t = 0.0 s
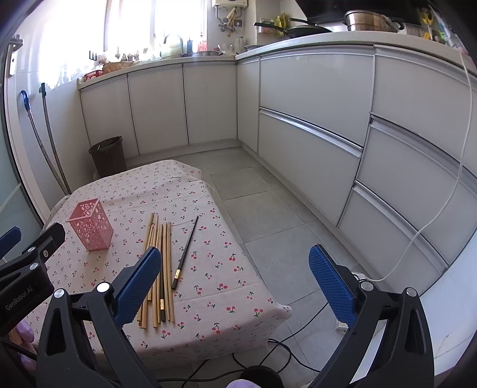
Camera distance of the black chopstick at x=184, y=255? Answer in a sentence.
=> Looking through the camera, the black chopstick at x=184, y=255 is about 0.340 m away.
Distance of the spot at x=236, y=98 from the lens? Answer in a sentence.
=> Relative to the camera, the spot at x=236, y=98 sits at a depth of 1.273 m.
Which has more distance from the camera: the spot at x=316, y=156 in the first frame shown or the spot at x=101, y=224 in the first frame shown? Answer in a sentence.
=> From the camera's viewpoint, the farther of the spot at x=101, y=224 in the first frame shown and the spot at x=316, y=156 in the first frame shown is the spot at x=316, y=156 in the first frame shown.
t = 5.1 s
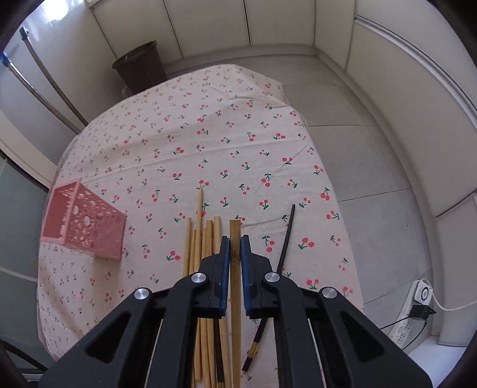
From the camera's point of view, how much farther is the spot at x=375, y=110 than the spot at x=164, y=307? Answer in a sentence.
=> How much farther the spot at x=375, y=110 is than the spot at x=164, y=307 from the camera: 0.455 m.
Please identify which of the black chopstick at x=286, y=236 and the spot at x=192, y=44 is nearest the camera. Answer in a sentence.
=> Between the black chopstick at x=286, y=236 and the spot at x=192, y=44, the one closer to the camera is the black chopstick at x=286, y=236.
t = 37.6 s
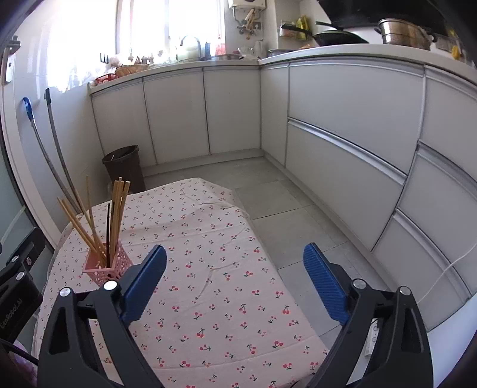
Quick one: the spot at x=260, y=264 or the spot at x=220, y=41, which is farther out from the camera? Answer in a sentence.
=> Of the pair the spot at x=220, y=41 and the spot at x=260, y=264, the one farther out is the spot at x=220, y=41.
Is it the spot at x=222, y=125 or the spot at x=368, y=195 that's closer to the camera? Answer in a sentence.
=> Of the spot at x=222, y=125 and the spot at x=368, y=195, the shallower in depth is the spot at x=368, y=195.
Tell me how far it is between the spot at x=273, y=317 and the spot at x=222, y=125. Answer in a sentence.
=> The direct distance between the spot at x=273, y=317 and the spot at x=222, y=125 works out to 1.217 m.
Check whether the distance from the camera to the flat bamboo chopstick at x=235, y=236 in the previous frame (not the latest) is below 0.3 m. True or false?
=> true
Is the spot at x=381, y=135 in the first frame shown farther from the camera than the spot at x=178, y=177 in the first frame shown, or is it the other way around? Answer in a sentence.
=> Of the spot at x=381, y=135 in the first frame shown and the spot at x=178, y=177 in the first frame shown, the one farther from the camera is the spot at x=178, y=177 in the first frame shown.
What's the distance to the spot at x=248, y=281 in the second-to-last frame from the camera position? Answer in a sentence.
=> The spot at x=248, y=281 in the second-to-last frame appears at a camera distance of 0.082 m.
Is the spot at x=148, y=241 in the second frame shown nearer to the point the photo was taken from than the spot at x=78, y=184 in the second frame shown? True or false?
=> false
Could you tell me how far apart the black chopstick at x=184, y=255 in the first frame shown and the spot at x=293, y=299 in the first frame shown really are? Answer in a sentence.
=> A straight line from the black chopstick at x=184, y=255 in the first frame shown to the spot at x=293, y=299 in the first frame shown would be 0.388 m long.
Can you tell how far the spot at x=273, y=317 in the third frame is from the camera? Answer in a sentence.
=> In camera coordinates, the spot at x=273, y=317 in the third frame has a depth of 0.259 m.
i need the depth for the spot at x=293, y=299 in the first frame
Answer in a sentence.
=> The distance from the camera to the spot at x=293, y=299 in the first frame is 0.497 m.
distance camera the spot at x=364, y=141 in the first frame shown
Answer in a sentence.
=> The spot at x=364, y=141 in the first frame shown has a depth from the camera of 0.428 m.
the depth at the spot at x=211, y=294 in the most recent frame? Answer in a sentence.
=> The camera sees the spot at x=211, y=294 in the most recent frame at a depth of 0.304 m.
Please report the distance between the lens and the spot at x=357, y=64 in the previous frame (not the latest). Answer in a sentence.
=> Seen from the camera, the spot at x=357, y=64 in the previous frame (not the latest) lies at a depth of 0.491 m.
